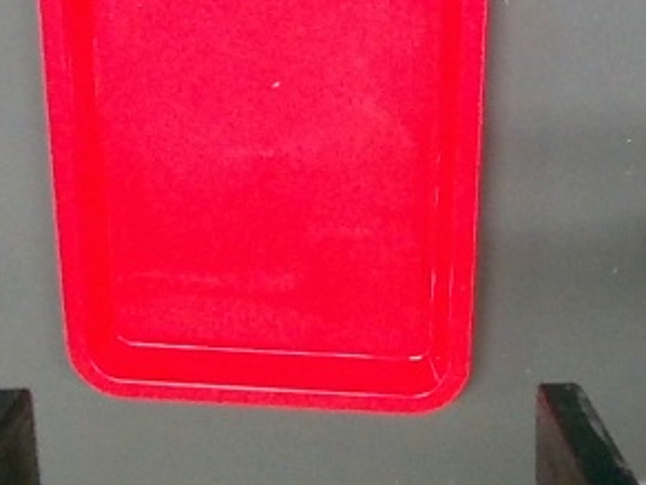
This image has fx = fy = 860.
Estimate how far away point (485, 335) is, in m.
0.568
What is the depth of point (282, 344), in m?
0.581
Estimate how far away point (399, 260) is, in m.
0.559
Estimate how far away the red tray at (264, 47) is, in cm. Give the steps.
True span ≈ 26.9 cm
Opposite edges: (51, 147), (478, 147)
Span in pixels = 478 − 51 = 427 px
Depth = focal length × true span ÷ span in pixels = 860 × 26.9 ÷ 427 = 54.2 cm
